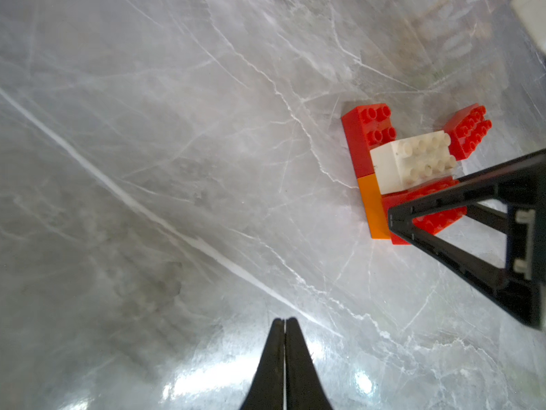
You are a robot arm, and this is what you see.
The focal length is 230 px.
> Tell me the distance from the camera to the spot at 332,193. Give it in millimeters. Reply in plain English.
Maybe 173 mm.
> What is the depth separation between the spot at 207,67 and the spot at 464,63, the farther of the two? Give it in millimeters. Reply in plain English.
The spot at 464,63 sits 128 mm further back.
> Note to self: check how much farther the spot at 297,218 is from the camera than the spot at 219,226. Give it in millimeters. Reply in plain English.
The spot at 297,218 is farther by 21 mm.
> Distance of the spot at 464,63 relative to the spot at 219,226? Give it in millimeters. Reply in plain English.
They're about 350 mm apart.
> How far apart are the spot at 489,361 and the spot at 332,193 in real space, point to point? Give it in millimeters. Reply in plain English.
Best guess: 251 mm.
